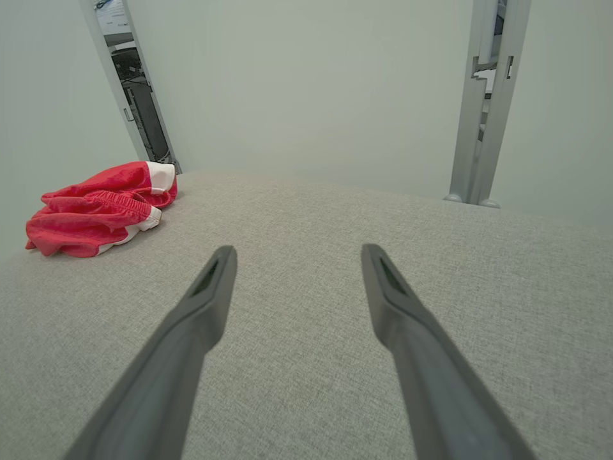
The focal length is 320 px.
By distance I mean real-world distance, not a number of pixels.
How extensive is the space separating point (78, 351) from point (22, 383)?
50 mm

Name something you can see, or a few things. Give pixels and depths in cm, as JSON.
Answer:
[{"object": "garment", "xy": [101, 208], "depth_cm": 35.9}]

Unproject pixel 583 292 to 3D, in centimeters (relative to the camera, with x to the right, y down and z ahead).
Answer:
(21.2, 4.8, 24.8)

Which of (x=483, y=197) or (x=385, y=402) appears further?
(x=483, y=197)

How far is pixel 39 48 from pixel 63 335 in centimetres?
75.0

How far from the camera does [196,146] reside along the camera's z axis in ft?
3.516

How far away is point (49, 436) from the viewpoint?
8.04 inches

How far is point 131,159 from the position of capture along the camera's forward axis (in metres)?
0.889

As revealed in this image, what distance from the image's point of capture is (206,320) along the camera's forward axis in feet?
0.261

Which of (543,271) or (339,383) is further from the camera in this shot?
(543,271)

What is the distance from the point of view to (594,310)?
0.232 metres

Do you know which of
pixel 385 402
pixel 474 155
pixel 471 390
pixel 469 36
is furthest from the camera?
pixel 474 155

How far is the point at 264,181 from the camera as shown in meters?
0.532

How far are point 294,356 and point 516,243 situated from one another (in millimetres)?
240

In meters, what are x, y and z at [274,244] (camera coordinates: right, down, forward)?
(-0.035, 0.016, 0.343)

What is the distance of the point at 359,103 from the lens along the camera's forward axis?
2.286 ft

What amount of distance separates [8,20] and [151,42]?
0.394m

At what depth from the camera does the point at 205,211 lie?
17.22 inches
